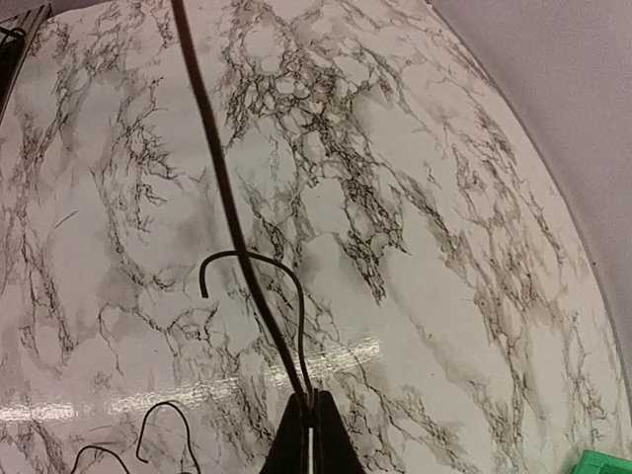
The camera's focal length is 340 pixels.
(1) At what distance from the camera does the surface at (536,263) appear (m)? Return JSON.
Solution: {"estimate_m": 0.327}
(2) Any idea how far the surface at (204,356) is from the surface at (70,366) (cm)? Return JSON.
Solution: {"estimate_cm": 11.6}
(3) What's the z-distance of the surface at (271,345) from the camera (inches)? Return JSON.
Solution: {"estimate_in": 9.9}
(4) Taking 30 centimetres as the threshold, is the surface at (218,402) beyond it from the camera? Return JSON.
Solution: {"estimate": false}
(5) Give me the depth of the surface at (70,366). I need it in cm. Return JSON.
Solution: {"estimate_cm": 21.4}
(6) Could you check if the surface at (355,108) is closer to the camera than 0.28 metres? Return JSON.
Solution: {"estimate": false}
